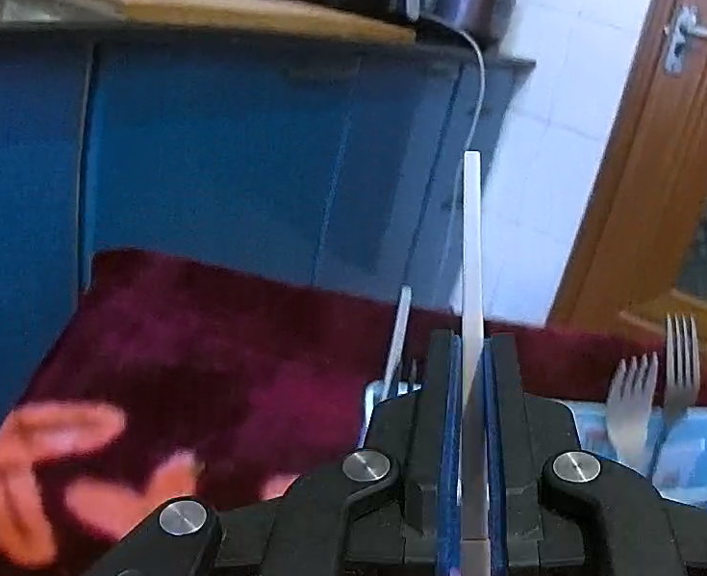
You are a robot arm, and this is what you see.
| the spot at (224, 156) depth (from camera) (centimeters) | 72.2 |
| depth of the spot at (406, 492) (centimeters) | 8.3 |
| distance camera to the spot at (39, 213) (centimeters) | 53.0 |
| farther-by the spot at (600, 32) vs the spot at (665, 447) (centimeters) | 104.8 |
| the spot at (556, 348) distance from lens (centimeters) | 52.6 |
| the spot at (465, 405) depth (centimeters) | 11.2 |
